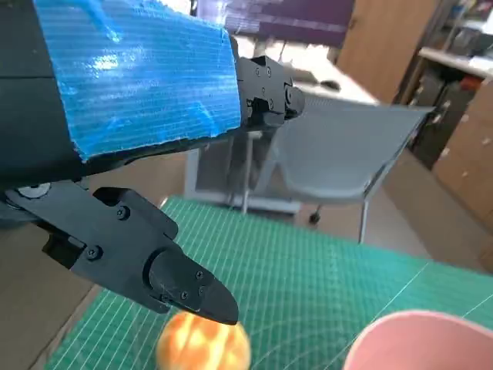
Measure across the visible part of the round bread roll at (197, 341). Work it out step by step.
True size ≈ 7.5 cm
Opposite edges: (159, 341), (249, 341)
Apparent size = 249 − 159 = 90 px
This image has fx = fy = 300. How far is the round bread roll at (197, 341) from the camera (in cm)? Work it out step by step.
Depth = focal length × true size / apparent size = 300 × 7.5 / 90 = 25.0 cm
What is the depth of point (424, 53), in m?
2.45
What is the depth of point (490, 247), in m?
1.61
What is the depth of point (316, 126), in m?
0.85
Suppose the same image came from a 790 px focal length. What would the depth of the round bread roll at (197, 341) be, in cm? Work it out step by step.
Depth = focal length × true size / apparent size = 790 × 7.5 / 90 = 65.8 cm
